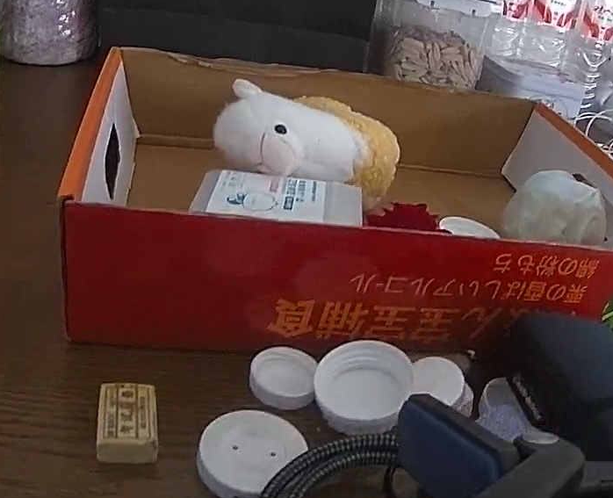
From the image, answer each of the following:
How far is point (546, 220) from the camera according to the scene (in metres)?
0.38

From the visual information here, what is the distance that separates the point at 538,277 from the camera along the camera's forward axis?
28.9 centimetres

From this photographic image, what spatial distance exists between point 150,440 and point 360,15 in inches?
19.06

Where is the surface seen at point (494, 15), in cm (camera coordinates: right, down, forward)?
(19.2, -22.7, 60.4)

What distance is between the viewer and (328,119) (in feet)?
1.24

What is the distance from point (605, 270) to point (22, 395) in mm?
268

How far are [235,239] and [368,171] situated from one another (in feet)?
0.52

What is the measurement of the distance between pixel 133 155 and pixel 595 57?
0.57m

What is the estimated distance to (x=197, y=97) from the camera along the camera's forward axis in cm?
44.8

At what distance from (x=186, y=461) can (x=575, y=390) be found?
15.3 cm

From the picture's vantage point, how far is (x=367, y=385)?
10.21 inches

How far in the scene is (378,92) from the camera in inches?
18.50

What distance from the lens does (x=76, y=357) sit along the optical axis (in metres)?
0.27

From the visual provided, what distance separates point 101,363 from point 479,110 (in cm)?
35.3

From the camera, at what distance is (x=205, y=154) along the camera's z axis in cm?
46.2

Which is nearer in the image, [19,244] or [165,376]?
[165,376]

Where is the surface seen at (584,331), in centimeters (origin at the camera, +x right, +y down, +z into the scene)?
(12.8, 3.7, 27.9)

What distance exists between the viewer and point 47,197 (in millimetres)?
375

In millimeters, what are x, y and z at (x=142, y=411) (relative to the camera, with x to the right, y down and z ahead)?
(-59, 61, 233)

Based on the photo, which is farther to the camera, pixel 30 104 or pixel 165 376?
pixel 30 104

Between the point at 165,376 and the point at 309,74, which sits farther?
the point at 309,74

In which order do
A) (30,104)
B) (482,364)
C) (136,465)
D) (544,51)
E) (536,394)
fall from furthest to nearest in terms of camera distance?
1. (544,51)
2. (30,104)
3. (482,364)
4. (536,394)
5. (136,465)

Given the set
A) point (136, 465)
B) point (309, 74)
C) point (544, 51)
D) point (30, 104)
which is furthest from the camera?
point (544, 51)
